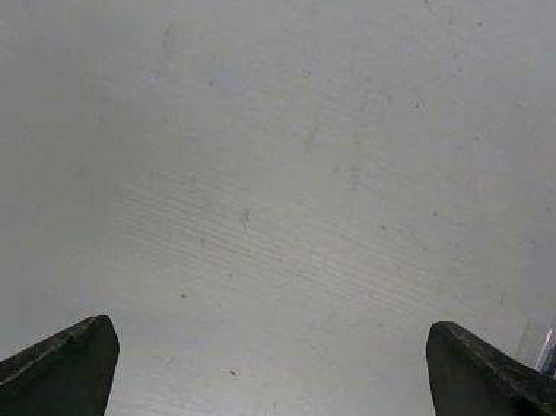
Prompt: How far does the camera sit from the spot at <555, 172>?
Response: About 360 mm.

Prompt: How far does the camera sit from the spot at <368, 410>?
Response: About 310 mm.

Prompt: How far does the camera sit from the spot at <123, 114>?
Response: About 286 mm.

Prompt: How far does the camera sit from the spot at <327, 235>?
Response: About 312 mm.

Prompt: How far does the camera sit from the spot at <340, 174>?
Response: About 317 mm.

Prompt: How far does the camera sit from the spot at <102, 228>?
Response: About 279 mm.

